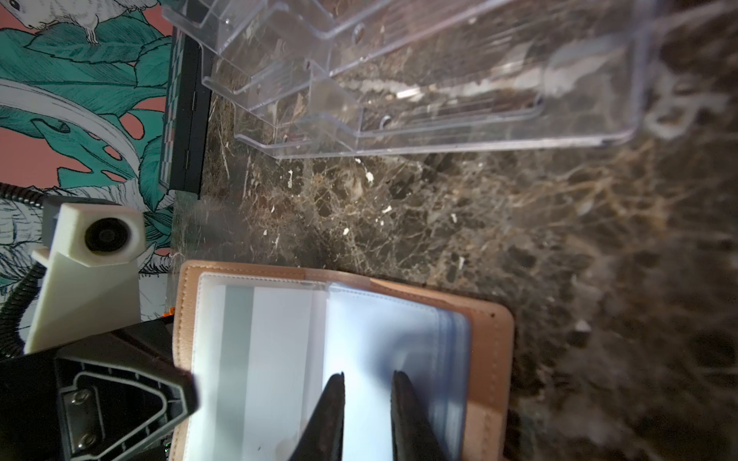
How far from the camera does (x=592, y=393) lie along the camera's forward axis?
63 mm

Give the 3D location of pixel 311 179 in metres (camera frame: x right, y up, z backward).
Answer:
(-0.035, 0.035, -0.163)

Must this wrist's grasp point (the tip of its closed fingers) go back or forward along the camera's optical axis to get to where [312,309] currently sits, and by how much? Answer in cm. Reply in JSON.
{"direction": "forward", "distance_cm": 2.7}

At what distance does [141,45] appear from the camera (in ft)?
1.736

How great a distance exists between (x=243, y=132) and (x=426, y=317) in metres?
0.251

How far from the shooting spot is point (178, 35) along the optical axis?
37.4 cm

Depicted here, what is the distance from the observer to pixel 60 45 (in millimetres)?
457

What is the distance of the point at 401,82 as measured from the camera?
0.373 feet

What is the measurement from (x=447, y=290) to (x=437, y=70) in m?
0.079

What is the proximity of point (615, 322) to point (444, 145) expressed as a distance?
0.226ft

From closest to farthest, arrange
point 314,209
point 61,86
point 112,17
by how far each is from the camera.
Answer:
point 314,209, point 61,86, point 112,17

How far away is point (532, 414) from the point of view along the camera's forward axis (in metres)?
0.072

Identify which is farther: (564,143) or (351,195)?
(351,195)

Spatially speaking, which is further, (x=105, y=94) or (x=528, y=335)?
(x=105, y=94)

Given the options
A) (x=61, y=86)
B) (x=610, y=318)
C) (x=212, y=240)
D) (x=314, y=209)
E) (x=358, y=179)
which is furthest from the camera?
(x=61, y=86)

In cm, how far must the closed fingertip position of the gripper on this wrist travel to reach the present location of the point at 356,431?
2.7

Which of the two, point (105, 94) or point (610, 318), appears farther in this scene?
point (105, 94)

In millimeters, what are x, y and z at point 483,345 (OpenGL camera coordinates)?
(36, -31, -79)

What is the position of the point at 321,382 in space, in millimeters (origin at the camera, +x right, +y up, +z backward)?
(-21, -64, -122)

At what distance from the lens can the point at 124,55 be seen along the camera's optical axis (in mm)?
514

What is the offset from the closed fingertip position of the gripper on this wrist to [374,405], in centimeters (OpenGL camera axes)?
(0.4, -1.0, -0.7)

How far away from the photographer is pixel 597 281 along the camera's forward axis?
6.4 cm

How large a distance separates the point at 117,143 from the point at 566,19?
719 mm

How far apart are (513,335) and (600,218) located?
0.037m

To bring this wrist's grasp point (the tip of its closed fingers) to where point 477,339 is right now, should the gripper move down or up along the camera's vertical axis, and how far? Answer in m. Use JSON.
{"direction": "up", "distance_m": 0.021}

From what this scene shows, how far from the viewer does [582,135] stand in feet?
0.221
